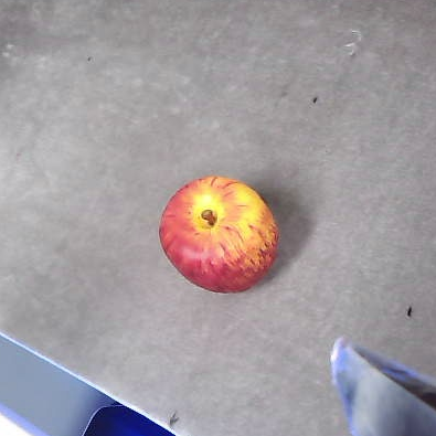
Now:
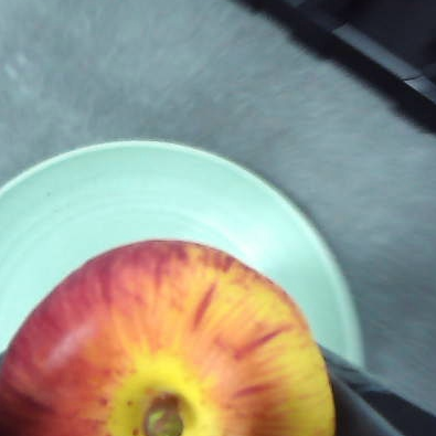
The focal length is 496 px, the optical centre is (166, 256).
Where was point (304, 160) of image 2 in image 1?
[165, 19]
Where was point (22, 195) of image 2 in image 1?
[25, 104]
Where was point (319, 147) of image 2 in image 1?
[171, 9]
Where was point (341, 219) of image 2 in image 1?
[192, 36]
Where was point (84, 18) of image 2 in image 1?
[36, 12]
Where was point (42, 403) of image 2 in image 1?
moved
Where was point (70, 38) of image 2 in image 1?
[31, 24]
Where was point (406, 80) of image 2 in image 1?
out of view
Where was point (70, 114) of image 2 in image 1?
[40, 58]
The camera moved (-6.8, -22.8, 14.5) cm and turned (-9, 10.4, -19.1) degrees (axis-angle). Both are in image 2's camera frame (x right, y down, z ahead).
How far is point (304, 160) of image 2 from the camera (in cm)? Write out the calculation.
Match in image 1: (165, 19)
Lens distortion: small
Corrected for the turn = (165, 19) rotated by (9, -10.4, 19.1) degrees = (171, -86)
Disparity in y = -86 - 160 = -246 px
Pixels from centre = -86 - 256 = -342 px
Depth = (focal length * move down - pixels from centre * move ahead) / disparity = (496 * (-22.8) - (-342) * 14.5) / (-246) = (-11308.8 - (-4959)) / (-246) = -6349.8 / (-246) = 25.8 cm
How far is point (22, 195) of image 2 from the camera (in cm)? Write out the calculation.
Match in image 1: (25, 104)
Lens distortion: small
Corrected for the turn = (25, 104) rotated by (9, -10.4, 19.1) degrees = (-10, -59)
Disparity in y = -59 - 195 = -254 px
Pixels from centre = -59 - 256 = -315 px
Depth = (focal length * move down - pixels from centre * move ahead) / disparity = (496 * (-22.8) - (-315) * 14.5) / (-254) = (-11308.8 - (-4567.5)) / (-254) = -6741.3 / (-254) = 26.5 cm
